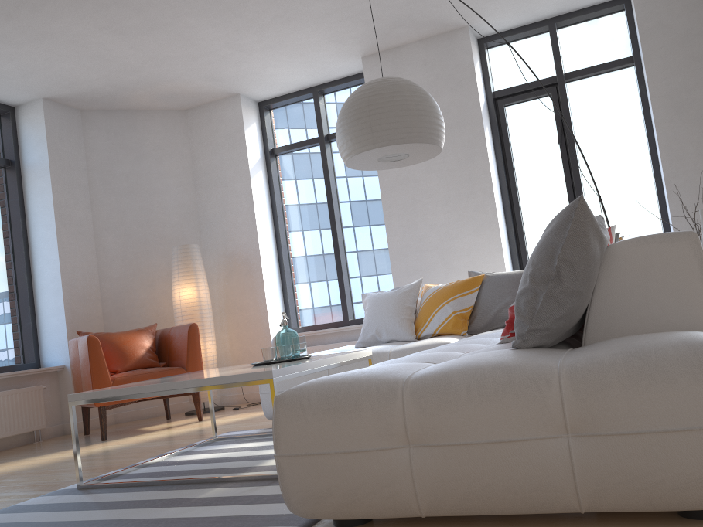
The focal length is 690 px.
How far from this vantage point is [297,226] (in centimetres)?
700

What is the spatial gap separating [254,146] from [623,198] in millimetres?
3499

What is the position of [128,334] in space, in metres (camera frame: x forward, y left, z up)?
(5.70, 1.84, -0.59)

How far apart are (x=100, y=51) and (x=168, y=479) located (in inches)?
150

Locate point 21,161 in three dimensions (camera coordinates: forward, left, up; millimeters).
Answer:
(6308, 3000, 930)

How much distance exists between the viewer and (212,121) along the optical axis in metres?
6.89

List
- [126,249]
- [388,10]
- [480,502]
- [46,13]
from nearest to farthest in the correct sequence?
[480,502], [46,13], [388,10], [126,249]

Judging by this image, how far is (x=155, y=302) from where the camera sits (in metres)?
6.65

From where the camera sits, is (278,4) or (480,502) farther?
(278,4)

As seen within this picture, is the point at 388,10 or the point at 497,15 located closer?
the point at 388,10

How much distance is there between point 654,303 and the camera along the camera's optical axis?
6.72ft

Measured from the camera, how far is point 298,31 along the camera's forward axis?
557 centimetres

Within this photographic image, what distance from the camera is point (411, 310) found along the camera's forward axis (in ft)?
15.8

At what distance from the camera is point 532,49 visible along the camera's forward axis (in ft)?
20.1

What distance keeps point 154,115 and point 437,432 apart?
5.89 m

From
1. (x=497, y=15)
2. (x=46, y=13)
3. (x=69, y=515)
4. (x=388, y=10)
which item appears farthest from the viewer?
(x=497, y=15)

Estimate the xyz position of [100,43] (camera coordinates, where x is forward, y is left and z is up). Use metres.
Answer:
(5.33, 1.93, 1.69)

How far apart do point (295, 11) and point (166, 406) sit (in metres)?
3.47

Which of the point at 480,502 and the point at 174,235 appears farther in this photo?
the point at 174,235

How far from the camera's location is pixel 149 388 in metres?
3.00

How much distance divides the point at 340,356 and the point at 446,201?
112 inches

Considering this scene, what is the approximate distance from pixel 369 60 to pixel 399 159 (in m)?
2.51

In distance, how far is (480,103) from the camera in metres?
5.84
